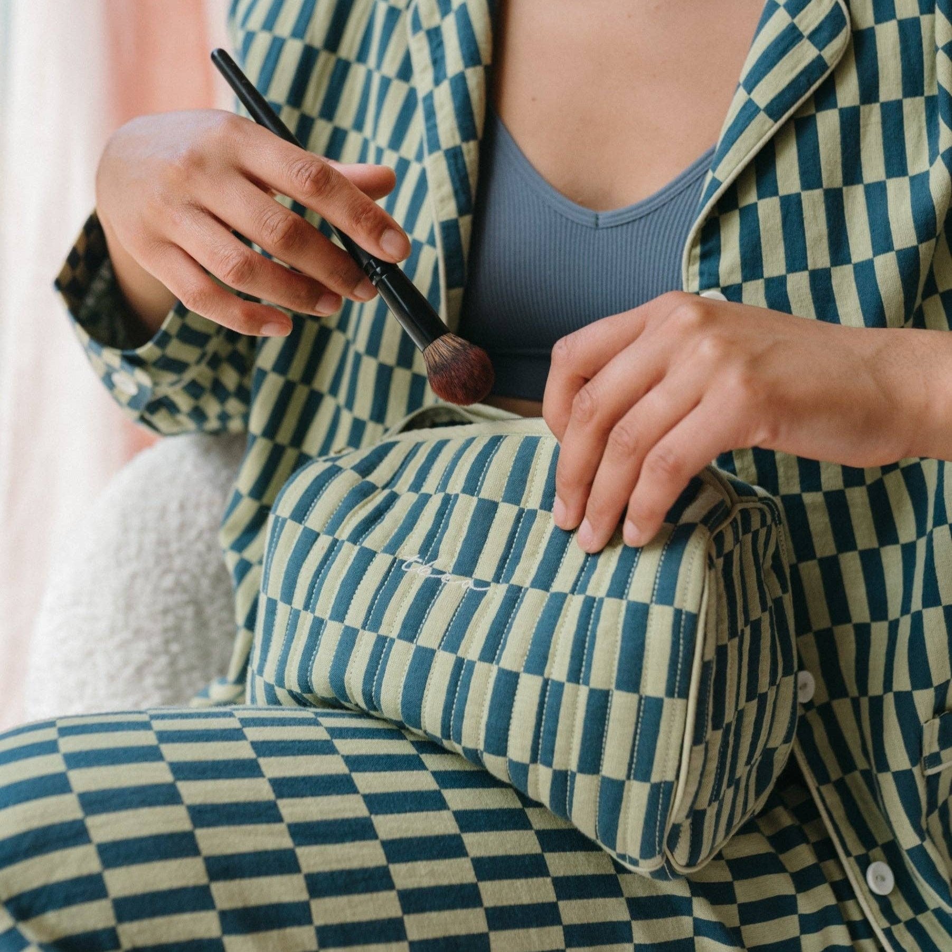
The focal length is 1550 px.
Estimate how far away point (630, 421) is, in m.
0.570
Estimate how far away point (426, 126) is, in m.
0.749
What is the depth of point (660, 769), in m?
0.557
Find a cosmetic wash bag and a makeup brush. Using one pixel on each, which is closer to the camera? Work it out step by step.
Cosmetic wash bag: at (538, 630), depth ≈ 57.9 cm
Makeup brush: at (394, 286), depth ≈ 64.4 cm
Compare the depths: 57.9 < 64.4
Closer: cosmetic wash bag
